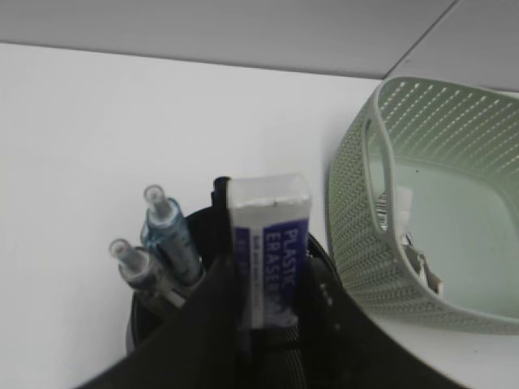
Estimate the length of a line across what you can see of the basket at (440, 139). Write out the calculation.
Real size ~ 15.5 cm
Edges: (423, 79), (423, 322)
Size in the image = 322 - 79 = 243 px
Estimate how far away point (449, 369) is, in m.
0.274
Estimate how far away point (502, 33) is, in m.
0.350
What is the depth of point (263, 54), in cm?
33.4
